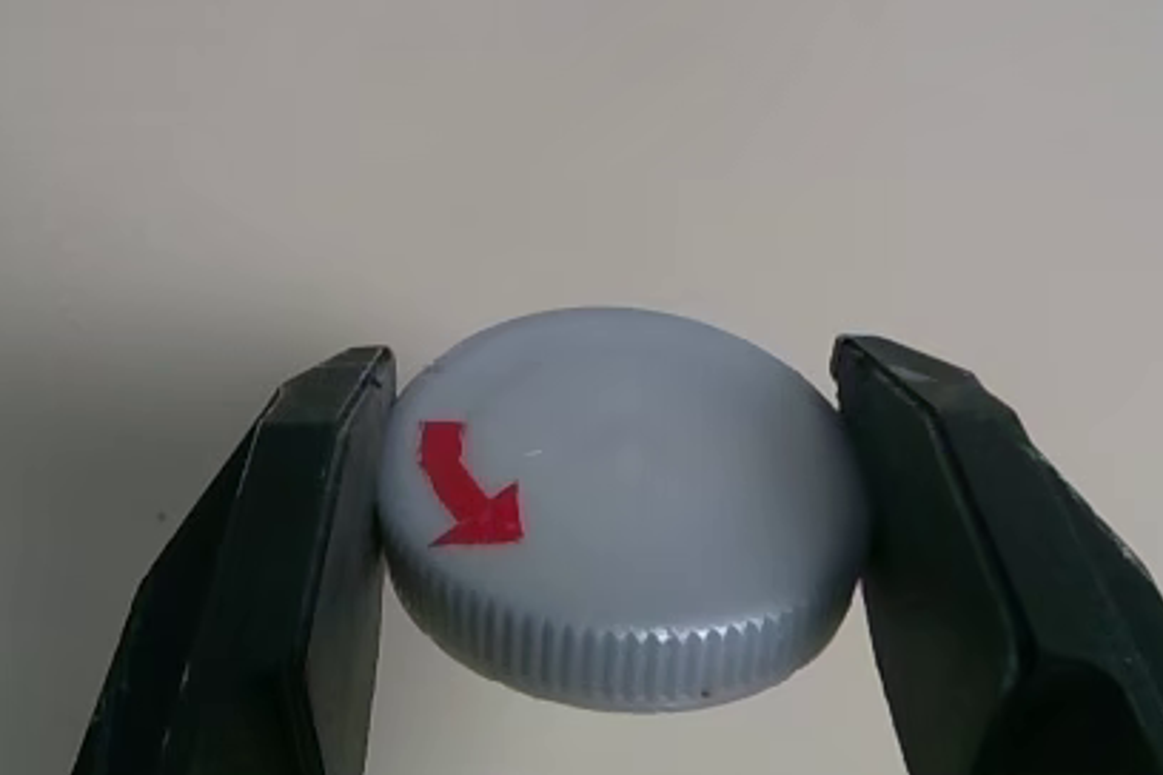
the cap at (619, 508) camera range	10.5 cm
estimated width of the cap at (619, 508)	4.6 cm
